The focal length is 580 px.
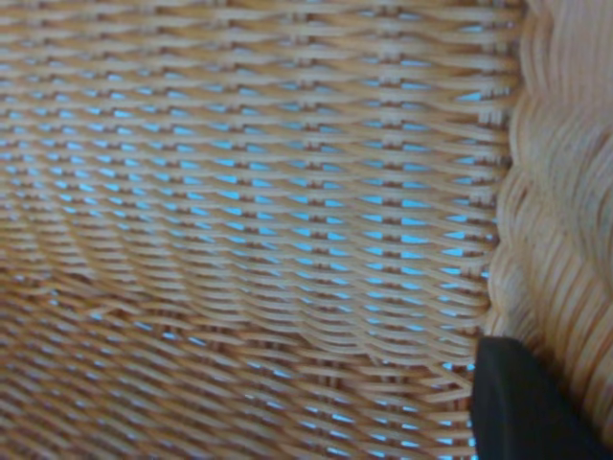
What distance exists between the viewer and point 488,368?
4.52 inches
